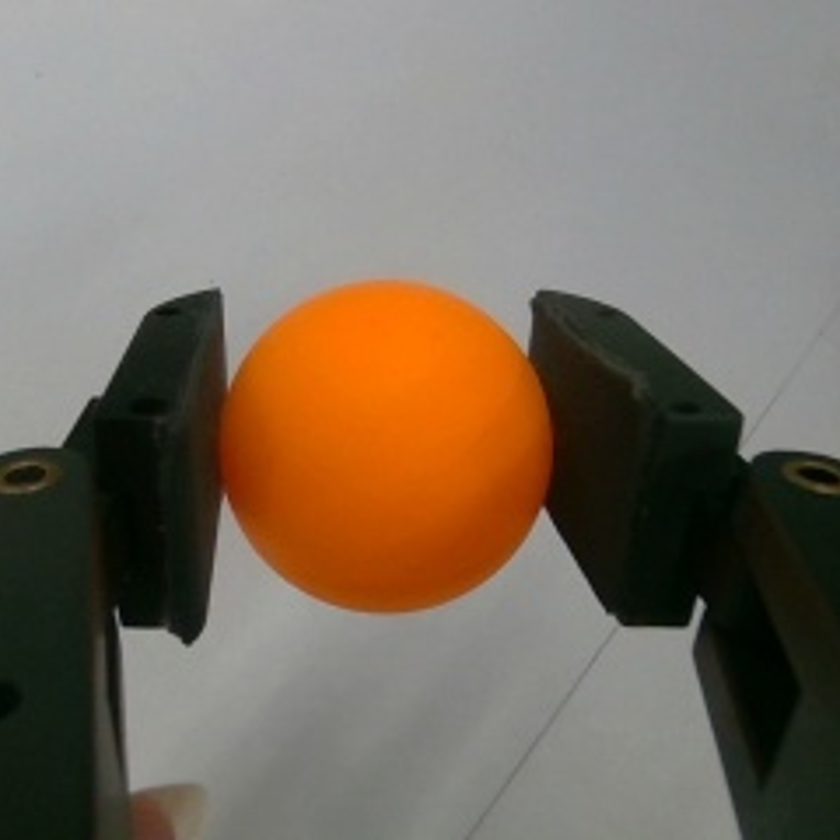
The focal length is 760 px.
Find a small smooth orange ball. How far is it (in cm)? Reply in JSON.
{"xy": [383, 418], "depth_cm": 9.5}
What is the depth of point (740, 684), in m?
0.076
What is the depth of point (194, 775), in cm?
16.6
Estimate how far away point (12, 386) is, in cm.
20.5
